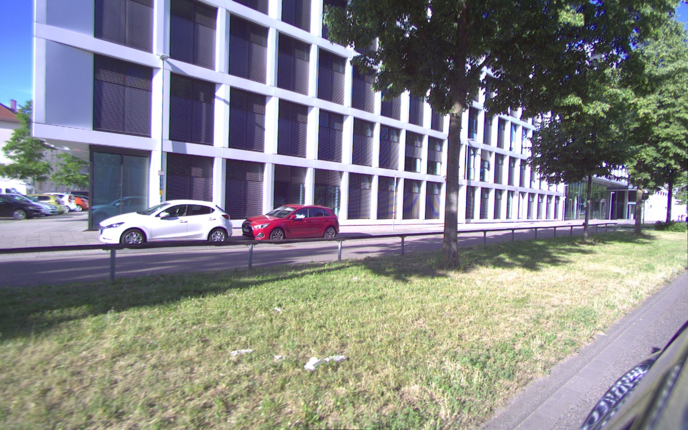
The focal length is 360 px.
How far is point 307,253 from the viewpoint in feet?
38.5

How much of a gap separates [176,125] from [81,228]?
6.04 metres

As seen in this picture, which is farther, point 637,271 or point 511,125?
point 511,125

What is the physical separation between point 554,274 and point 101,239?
1252cm

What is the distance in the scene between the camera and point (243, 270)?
7691 mm

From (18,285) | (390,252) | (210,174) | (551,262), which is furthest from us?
(210,174)

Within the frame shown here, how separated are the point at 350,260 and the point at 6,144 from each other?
30565 mm

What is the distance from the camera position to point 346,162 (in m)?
22.2

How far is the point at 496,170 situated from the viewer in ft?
115

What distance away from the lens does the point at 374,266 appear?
8012mm

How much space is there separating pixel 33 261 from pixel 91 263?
152 cm

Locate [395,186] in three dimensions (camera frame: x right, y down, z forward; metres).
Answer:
(3.34, -1.39, 21.18)

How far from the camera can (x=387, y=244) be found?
49.7 feet

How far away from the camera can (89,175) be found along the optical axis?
45.8ft

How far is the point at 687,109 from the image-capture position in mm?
17892

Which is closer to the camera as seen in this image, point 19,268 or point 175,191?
point 19,268

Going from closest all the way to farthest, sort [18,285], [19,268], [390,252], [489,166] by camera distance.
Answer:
[18,285] → [19,268] → [390,252] → [489,166]

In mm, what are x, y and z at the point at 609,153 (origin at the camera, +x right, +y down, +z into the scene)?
(10226, -2079, 13472)

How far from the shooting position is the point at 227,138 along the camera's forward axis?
17.2m

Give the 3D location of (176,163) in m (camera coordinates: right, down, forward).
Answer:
(-7.33, -2.03, 15.96)

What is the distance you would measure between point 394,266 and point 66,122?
43.8ft

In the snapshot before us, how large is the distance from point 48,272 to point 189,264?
2722 mm

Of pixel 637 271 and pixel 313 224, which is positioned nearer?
pixel 637 271
